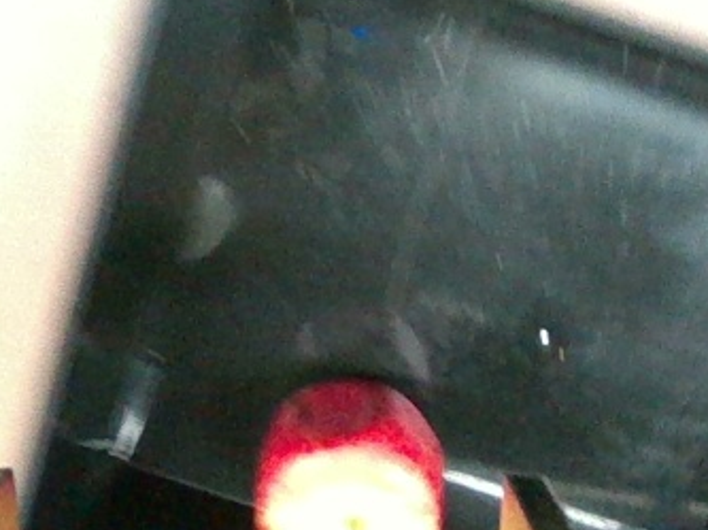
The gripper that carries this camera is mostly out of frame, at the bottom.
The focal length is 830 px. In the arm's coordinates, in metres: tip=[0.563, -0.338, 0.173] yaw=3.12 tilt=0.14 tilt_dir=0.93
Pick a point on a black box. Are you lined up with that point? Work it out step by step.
Black box: at (581, 239)
Where the gripper would land: (317, 277)
Gap right in the image ≈ 0.102 m
Gap up in the image ≈ 0.016 m
Image right, in the arm's axes = (cos(yaw), sin(yaw)) = (cos(3.12), sin(3.12)) = (-1.000, 0.022)
Image up, in the arm's axes = (-sin(yaw), cos(yaw)) = (-0.022, -1.000)
Move = gap right × image right + gap up × image up = 0.102 × (-1.000, 0.022) + 0.016 × (-0.022, -1.000) = (-0.102, -0.014) m
New position = tip + move = (0.563, -0.338) + (-0.102, -0.014) = (0.461, -0.352) m
Distance to move = √((-0.102)² + (-0.014)²) = 0.103 m
Lined up (within 0.02 m)? 0.103 ≥ 0.02, so no
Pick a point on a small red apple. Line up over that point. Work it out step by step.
Small red apple: at (349, 490)
Where the gripper would land: (317, 277)
Gap right in the image ≈ 0.014 m
Gap up in the image ≈ -0.058 m
Image right, in the arm's axes = (cos(yaw), sin(yaw)) = (cos(3.12), sin(3.12)) = (-1.000, 0.022)
Image up, in the arm's axes = (-sin(yaw), cos(yaw)) = (-0.022, -1.000)
Move = gap right × image right + gap up × image up = 0.014 × (-1.000, 0.022) + (-0.058) × (-0.022, -1.000) = (-0.013, 0.058) m
New position = tip + move = (0.563, -0.338) + (-0.013, 0.058) = (0.550, -0.280) m
Distance to move = √((-0.013)² + 0.058²) = 0.059 m
Lined up already (within 0.02 m)? 0.059 ≥ 0.02, so no
